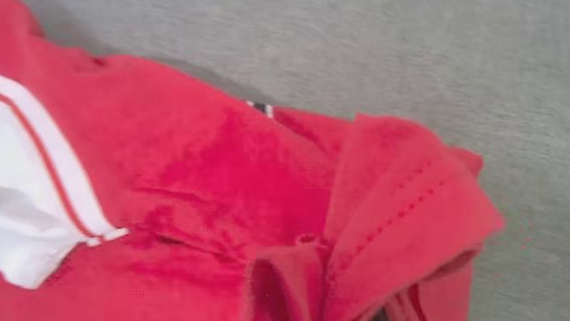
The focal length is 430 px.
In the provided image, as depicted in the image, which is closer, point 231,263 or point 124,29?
point 231,263

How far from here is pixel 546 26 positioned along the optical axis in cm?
18.9

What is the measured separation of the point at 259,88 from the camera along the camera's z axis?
21.6cm

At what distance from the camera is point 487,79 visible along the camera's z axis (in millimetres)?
188

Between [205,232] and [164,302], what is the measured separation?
38 millimetres

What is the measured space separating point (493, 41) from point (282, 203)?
0.399 feet

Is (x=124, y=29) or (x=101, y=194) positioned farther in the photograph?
(x=124, y=29)

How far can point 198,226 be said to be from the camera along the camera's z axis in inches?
7.39

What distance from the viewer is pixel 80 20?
0.855ft

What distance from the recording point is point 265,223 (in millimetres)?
179

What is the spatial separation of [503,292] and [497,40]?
113 mm

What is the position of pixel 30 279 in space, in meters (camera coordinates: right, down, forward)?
(-0.116, 0.055, 0.201)

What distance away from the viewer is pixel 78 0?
0.872 feet

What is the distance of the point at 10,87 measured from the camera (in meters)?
0.218

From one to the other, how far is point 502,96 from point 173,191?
0.496 feet

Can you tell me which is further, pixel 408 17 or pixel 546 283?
pixel 408 17

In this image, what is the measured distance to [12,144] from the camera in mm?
213

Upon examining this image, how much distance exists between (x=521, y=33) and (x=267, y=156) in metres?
0.128

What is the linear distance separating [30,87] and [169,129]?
0.076 metres

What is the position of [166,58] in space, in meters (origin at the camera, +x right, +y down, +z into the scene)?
(-0.062, -0.052, 0.235)

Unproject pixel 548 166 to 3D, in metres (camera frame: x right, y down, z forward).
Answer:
(0.111, 0.002, 0.172)
